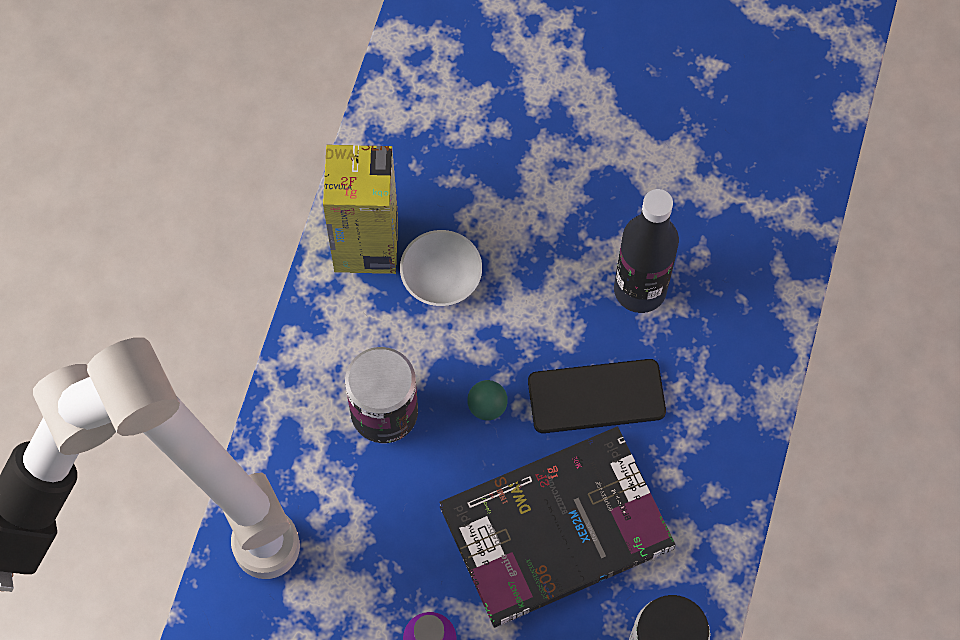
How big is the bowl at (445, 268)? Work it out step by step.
Physical size: about 9.1 cm
Opposite edges: (400, 268), (481, 268)
Apparent size = 481 - 400 = 81 px
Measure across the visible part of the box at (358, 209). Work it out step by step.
Physical size: about 8.1 cm
Opposite edges: (324, 209), (397, 209)
Apparent size = 397 - 324 = 73 px
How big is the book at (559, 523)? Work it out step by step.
Physical size: about 21.1 cm
Opposite edges: (466, 565), (646, 486)
Apparent size = sqrt((646 - 466)^2 + (565 - 486)^2) = 197 px
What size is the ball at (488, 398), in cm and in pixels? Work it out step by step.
Physical size: about 4.3 cm
Opposite edges: (473, 414), (501, 386)
Apparent size = sqrt((501 - 473)^2 + (414 - 386)^2) = 40 px
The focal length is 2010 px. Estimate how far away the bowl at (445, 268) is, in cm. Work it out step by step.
Distance from the camera = focal length * physical size / apparent size = 2010 * 9.1 / 81 = 225.8 cm
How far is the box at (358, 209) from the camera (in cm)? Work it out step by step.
Distance from the camera = focal length * physical size / apparent size = 2010 * 8.1 / 73 = 223.0 cm
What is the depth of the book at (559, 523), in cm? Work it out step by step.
Distance from the camera = focal length * physical size / apparent size = 2010 * 21.1 / 197 = 215.3 cm
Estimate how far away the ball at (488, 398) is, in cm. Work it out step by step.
Distance from the camera = focal length * physical size / apparent size = 2010 * 4.3 / 40 = 216.1 cm
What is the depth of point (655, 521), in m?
2.133
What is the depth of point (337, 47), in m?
3.383
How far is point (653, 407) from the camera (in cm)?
219.1
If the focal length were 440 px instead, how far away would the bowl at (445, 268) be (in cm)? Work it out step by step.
Distance from the camera = focal length * physical size / apparent size = 440 * 9.1 / 81 = 49.4 cm
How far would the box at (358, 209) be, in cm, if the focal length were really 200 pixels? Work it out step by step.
Distance from the camera = focal length * physical size / apparent size = 200 * 8.1 / 73 = 22.2 cm
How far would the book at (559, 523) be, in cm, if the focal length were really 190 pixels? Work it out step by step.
Distance from the camera = focal length * physical size / apparent size = 190 * 21.1 / 197 = 20.4 cm
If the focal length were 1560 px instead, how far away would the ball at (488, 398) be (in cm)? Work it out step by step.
Distance from the camera = focal length * physical size / apparent size = 1560 * 4.3 / 40 = 167.7 cm
